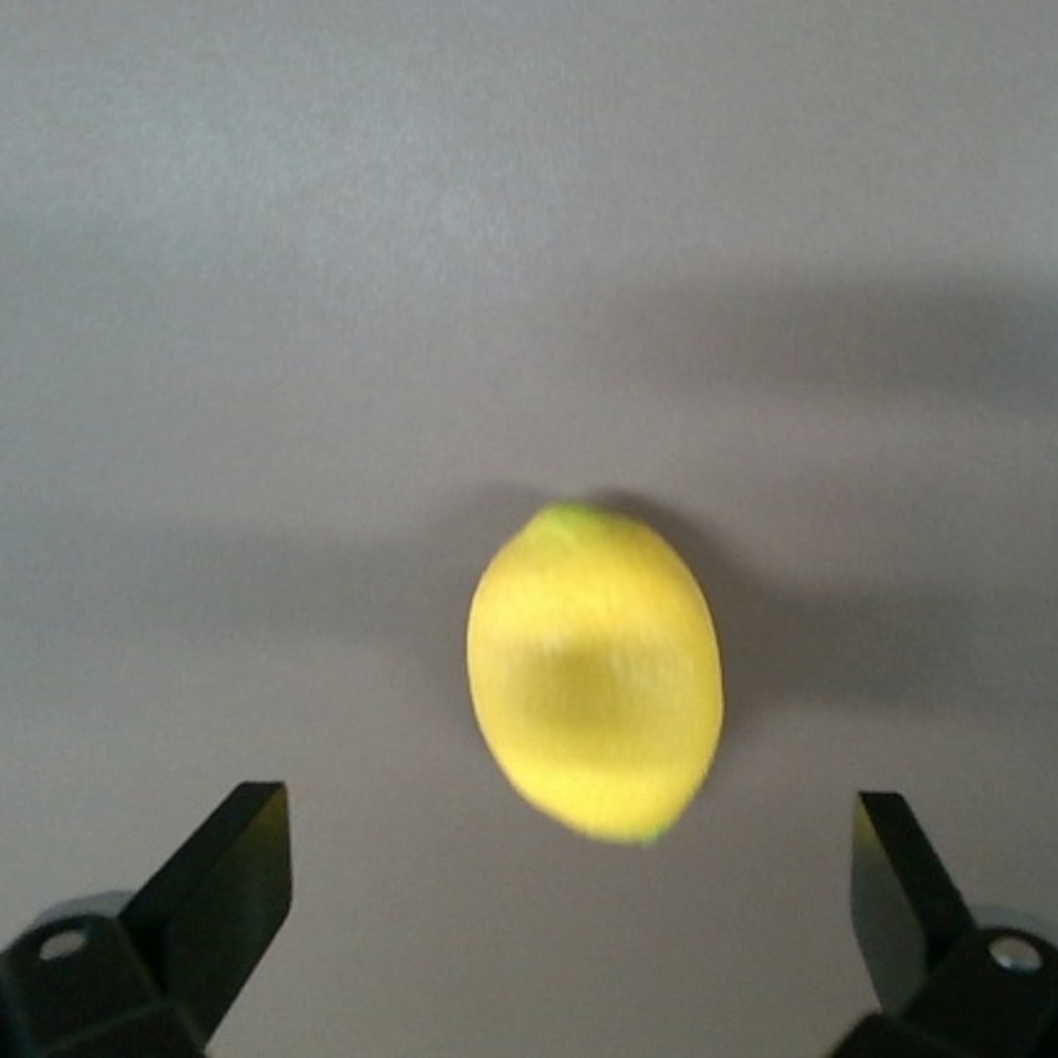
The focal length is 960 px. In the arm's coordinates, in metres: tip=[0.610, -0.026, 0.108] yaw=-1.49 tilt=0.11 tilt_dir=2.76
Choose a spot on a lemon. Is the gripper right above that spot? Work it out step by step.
Lemon: at (589, 626)
Going straight down, the gripper lands at: (602, 691)
Offset right in the picture: about -0.003 m
Offset up in the picture: about 0.015 m
Picture right, in the arm's axes = (cos(yaw), sin(yaw)) = (cos(-1.49), sin(-1.49)) = (0.081, -0.997)
Picture up, in the arm's axes = (-sin(yaw), cos(yaw)) = (0.997, 0.081)
Move = offset right * picture right + offset up * picture up = -0.003 * (0.081, -0.997) + 0.015 * (0.997, 0.081) = (0.015, 0.004) m
Target = tip + move = (0.610, -0.026) + (0.015, 0.004) = (0.625, -0.022) m
Length of the move = sqrt(0.015^2 + 0.004^2) = 0.016 m
Lined up (within 0.02 m)? 0.016 < 0.02, so yes
